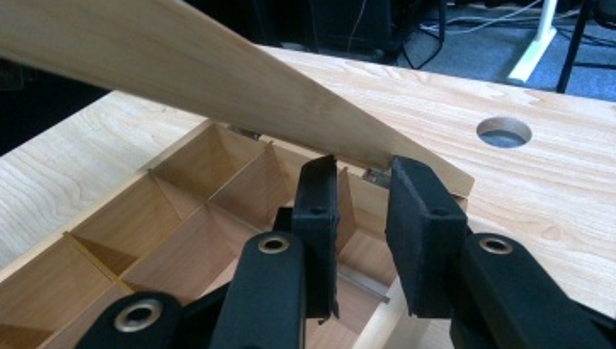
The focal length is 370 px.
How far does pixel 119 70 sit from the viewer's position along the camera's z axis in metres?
0.055

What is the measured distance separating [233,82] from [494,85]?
42.2cm

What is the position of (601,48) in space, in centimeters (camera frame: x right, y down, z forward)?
(122.7, -52.7, 147.0)

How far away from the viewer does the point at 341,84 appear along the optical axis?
479 mm

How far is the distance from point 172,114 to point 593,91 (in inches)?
57.34

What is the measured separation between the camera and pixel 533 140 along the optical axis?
1.107 ft

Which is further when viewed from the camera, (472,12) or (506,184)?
(472,12)

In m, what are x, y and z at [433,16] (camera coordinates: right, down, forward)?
(0.668, -0.845, 1.928)

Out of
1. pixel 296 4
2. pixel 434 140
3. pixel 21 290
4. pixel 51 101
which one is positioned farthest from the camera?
pixel 296 4

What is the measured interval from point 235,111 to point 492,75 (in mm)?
1672

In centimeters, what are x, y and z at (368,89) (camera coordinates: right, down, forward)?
(7.6, -10.6, 45.8)

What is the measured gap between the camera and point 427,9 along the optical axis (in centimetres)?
189.1

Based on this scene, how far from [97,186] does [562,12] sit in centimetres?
203.8

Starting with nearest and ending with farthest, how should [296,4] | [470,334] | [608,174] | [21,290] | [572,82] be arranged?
[470,334] < [21,290] < [608,174] < [572,82] < [296,4]

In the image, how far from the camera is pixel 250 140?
304 millimetres

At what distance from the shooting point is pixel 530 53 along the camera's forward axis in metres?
1.486

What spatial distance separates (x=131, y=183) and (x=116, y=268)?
0.224 ft

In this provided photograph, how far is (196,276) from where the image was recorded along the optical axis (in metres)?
0.268

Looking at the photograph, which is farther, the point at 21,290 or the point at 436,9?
the point at 436,9

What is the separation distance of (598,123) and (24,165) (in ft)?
2.121

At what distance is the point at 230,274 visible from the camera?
28.5 cm

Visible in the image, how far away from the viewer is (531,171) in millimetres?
311

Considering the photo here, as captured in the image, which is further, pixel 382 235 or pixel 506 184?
pixel 506 184
